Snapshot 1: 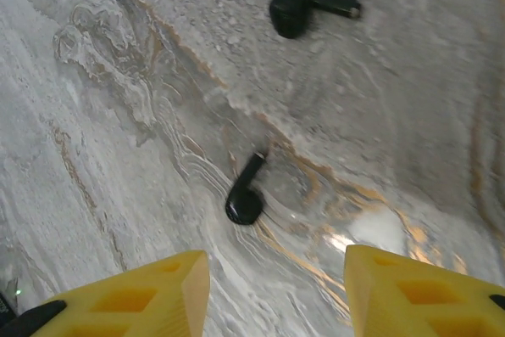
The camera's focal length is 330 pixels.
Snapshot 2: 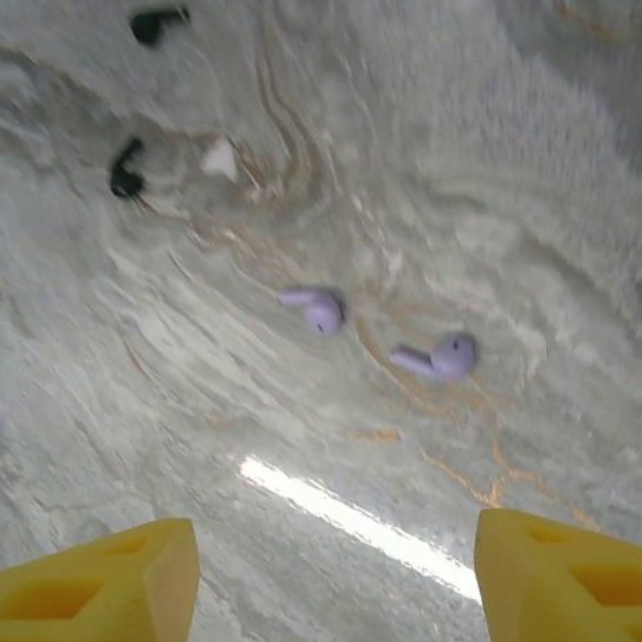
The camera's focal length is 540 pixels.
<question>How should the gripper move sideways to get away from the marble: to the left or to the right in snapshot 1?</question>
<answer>right</answer>
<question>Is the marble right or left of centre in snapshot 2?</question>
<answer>right</answer>
